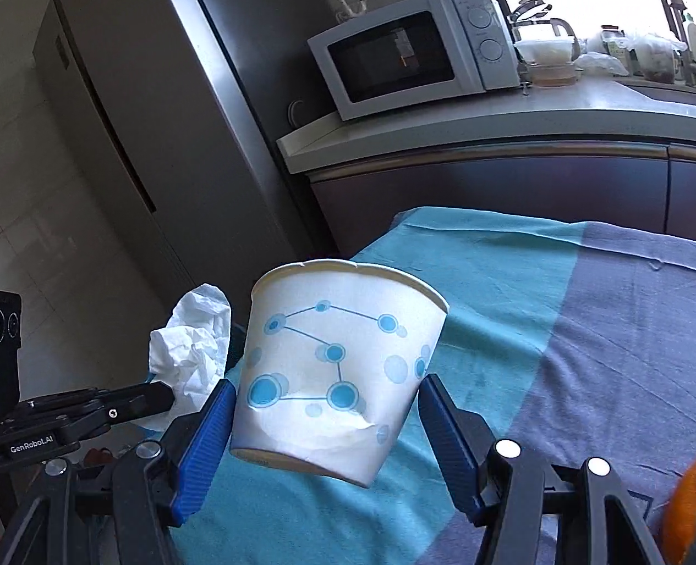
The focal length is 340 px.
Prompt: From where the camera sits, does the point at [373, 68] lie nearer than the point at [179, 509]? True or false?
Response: false

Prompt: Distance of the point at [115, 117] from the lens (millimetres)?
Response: 732

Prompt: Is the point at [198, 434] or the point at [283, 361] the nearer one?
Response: point at [198, 434]

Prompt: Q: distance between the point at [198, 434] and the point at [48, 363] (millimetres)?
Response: 1440

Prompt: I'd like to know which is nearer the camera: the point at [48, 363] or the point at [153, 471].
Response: point at [153, 471]

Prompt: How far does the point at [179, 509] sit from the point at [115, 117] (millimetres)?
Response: 1077

